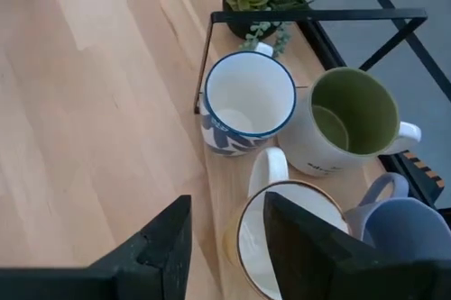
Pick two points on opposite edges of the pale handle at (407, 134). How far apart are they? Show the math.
Physical size ≈ 3.7 cm
Endpoints: (397, 152), (414, 124)
Size in the image = √((414 - 397)² + (152 - 124)²) = 33 px
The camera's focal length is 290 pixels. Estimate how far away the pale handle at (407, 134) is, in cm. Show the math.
Depth = focal length × physical size / size in the image = 290 × 3.7 / 33 = 32.5 cm
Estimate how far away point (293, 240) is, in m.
0.080
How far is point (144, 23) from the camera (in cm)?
45.6
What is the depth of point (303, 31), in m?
0.481
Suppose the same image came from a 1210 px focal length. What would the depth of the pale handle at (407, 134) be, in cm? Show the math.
Depth = focal length × physical size / size in the image = 1210 × 3.7 / 33 = 135.7 cm
